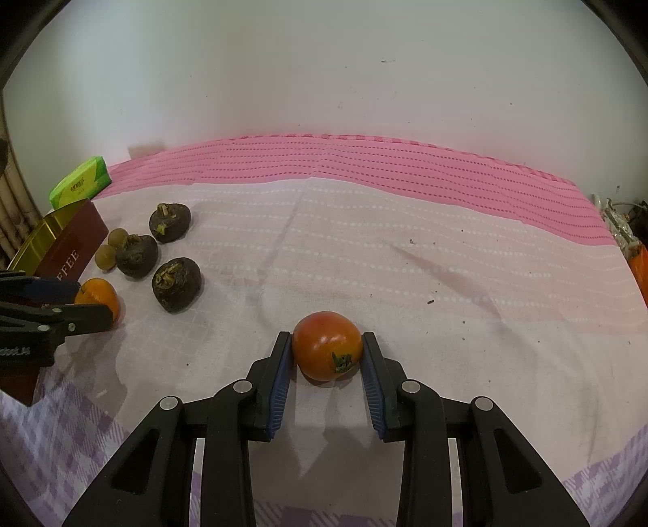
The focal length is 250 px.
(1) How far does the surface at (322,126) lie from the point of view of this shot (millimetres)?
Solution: I'd say 320 mm.
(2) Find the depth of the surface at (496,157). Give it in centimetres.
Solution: 28.9 cm.
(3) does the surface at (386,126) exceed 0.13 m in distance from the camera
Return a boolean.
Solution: true
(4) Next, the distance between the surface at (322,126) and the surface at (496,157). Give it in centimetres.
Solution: My estimate is 27.4 cm.
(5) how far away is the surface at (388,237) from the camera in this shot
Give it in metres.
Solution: Roughly 0.178 m from the viewpoint.
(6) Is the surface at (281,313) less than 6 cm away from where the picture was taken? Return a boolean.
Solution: false
